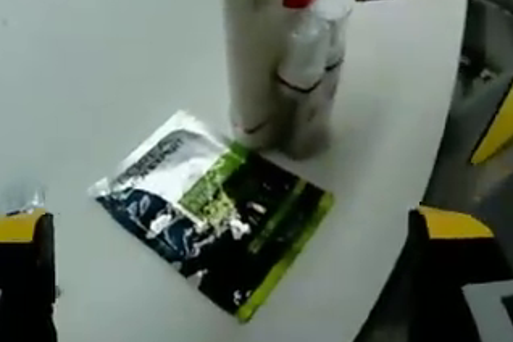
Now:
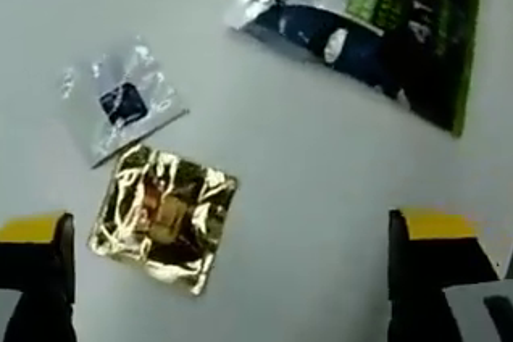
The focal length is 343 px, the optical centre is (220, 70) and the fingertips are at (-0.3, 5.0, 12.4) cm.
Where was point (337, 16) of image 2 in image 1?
[170, 205]
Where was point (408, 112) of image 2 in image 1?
[197, 291]
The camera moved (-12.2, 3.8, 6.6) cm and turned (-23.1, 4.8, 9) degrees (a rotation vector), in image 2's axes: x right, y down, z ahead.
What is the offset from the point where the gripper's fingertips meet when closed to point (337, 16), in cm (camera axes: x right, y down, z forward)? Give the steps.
Same point in image 1: (170, 205)
Lens distortion: small
Without the rotation = (170, 205) rotated by (23.1, -4.8, -9) degrees = (155, 69)
Parallax in x = 155 - 337 = -182 px
Pixels from centre = 155 - 220 = -65 px
Depth = (focal length * move right - pixels from centre * move ahead) / parallax = (343 * (-12.2) - (-65) * 6.6) / (-182) = (-4184.6 - (-429)) / (-182) = -3755.6 / (-182) = 20.6 cm
Right of the camera ≈ 7.4 cm
Down from the camera ≈ -3.4 cm
Offset = (right, down, depth) - fingertips = (7.4, -3.4, 20.6) - (-0.3, 5.0, 12.4) = (7.7, -8.4, 8.2) cm
Between the fingers? no
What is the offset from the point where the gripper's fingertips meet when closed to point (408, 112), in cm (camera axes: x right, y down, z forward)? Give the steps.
Same point in image 1: (197, 291)
Lens distortion: too large to triangulate
Estimated depth ≈ 17.0 cm
Right of the camera ≈ 10.6 cm
Down from the camera ≈ 2.3 cm
Offset = (right, down, depth) - fingertips = (10.6, 2.3, 17.0) - (-0.3, 5.0, 12.4) = (10.9, -2.7, 4.6) cm
Between the fingers? no
